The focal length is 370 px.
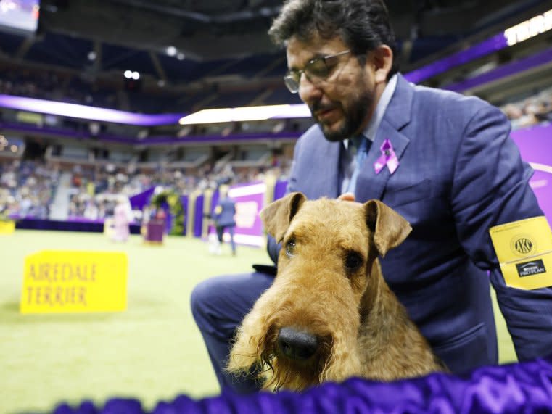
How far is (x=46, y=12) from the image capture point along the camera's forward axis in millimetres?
18879

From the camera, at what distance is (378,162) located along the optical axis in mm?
1266

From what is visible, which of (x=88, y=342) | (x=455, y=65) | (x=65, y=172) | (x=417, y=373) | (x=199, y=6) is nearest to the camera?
(x=417, y=373)

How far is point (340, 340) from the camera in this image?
871 millimetres

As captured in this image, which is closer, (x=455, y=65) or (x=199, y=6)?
(x=455, y=65)

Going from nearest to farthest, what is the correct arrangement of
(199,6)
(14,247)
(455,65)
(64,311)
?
(64,311), (14,247), (455,65), (199,6)

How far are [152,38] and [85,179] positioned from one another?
9409 mm

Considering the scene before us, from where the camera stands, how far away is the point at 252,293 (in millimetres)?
1439

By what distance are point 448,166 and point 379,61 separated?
1.69 feet

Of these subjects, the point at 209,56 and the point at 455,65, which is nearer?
the point at 455,65

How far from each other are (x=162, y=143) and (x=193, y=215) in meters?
12.6

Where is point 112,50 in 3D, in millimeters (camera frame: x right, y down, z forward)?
(-10540, -10075, 24091)

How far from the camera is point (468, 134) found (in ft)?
3.83

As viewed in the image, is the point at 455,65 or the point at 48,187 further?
the point at 48,187

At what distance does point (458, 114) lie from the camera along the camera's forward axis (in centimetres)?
122

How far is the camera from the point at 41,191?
20041 mm

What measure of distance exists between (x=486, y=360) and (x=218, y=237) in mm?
7443

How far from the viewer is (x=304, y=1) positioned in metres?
1.33

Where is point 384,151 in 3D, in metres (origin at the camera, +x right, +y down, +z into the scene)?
(0.37, -0.19, 1.27)

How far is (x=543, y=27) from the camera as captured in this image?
10.8 meters

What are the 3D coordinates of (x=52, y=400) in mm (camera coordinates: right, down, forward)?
(-942, 817, 1581)

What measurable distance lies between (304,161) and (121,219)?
31.6ft

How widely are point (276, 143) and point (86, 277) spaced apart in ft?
69.6
